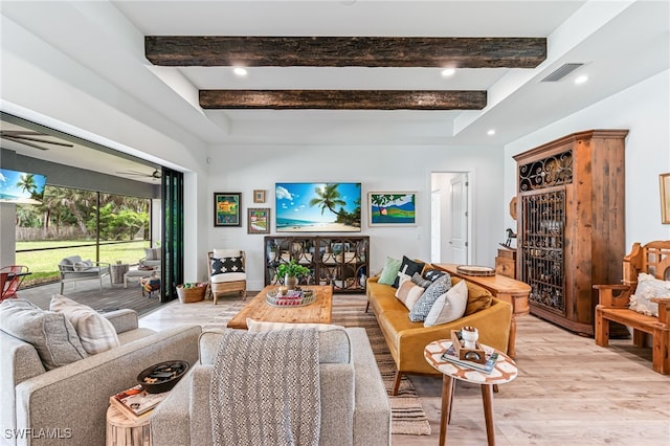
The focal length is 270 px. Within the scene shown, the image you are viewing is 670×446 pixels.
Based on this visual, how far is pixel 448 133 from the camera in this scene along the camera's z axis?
4496 millimetres

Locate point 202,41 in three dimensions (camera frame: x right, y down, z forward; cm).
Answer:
(-119, -163, 240)

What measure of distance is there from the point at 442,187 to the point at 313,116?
3.65 metres

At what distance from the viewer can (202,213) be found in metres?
4.76

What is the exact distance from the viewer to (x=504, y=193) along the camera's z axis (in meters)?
4.93

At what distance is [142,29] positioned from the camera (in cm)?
233

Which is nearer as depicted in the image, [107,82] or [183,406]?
[183,406]

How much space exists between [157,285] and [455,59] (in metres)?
5.20

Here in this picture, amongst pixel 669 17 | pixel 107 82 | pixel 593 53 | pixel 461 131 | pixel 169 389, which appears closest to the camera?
pixel 169 389

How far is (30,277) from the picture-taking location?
14.4 ft

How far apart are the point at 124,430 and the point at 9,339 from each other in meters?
0.69

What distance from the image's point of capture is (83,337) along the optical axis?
1413 mm

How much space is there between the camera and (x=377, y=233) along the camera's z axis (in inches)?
195

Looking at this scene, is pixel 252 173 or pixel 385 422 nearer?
pixel 385 422

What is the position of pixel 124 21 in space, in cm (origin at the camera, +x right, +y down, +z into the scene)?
(-170, -163, 216)

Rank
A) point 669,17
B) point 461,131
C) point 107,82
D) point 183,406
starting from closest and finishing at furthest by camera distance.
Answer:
1. point 183,406
2. point 669,17
3. point 107,82
4. point 461,131

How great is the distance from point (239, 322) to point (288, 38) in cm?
253

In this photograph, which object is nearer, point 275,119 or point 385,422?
point 385,422

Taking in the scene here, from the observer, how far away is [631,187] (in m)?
2.90

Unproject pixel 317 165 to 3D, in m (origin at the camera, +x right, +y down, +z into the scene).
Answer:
(-0.32, -1.05, 4.92)

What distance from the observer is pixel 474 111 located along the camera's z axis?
3789 mm

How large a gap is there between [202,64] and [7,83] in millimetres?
1337

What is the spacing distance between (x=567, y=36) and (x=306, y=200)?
3.79 meters
